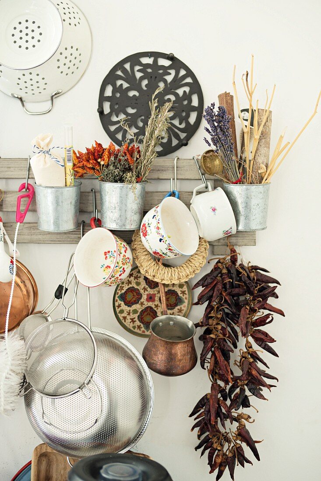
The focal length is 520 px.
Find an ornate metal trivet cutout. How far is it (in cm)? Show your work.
Location: (140, 91)
Opposite edges: (100, 89), (202, 106)
Span in the image = √((202 − 100)² + (106 − 89)²) = 103 px
Actual span ≈ 20.7 cm
Distance = focal length × actual span ÷ span in the image = 520 × 20.7 ÷ 103 = 104.5 cm
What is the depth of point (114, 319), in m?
1.108
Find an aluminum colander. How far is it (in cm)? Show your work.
Location: (102, 406)
Opposite edges: (49, 446), (145, 364)
Span in the image = √((145 − 49)² + (446 − 364)²) = 126 px
Actual span ≈ 23.7 cm
Distance = focal length × actual span ÷ span in the image = 520 × 23.7 ÷ 126 = 97.8 cm
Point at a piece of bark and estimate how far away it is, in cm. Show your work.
Location: (262, 146)
Opposite edges: (258, 182), (269, 110)
Span in the image = √((269 − 258)² + (182 − 110)²) = 73 px
Actual span ≈ 13.7 cm
Distance = focal length × actual span ÷ span in the image = 520 × 13.7 ÷ 73 = 97.6 cm
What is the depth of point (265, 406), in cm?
112.3
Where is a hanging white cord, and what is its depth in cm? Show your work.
Location: (12, 284)
Opposite edges: (7, 347), (18, 222)
Span in the image = √((18 − 7)² + (347 − 222)²) = 125 px
Actual span ≈ 24.0 cm
Distance = focal length × actual span ÷ span in the image = 520 × 24.0 ÷ 125 = 99.8 cm
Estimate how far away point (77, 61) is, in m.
1.017
